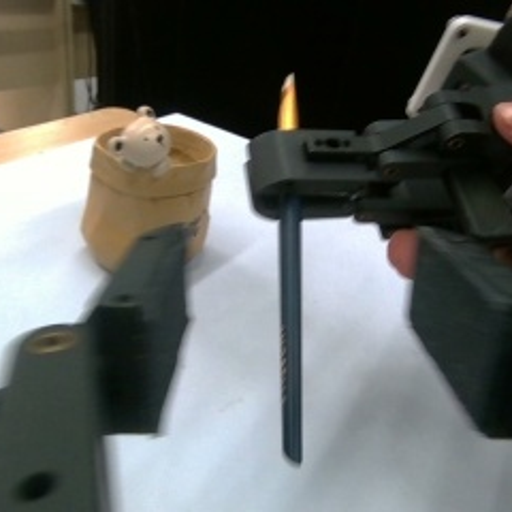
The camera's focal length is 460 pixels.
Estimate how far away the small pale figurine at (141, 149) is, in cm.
25.4
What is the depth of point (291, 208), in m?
0.157
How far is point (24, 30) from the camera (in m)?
1.547
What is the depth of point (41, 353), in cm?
6.9
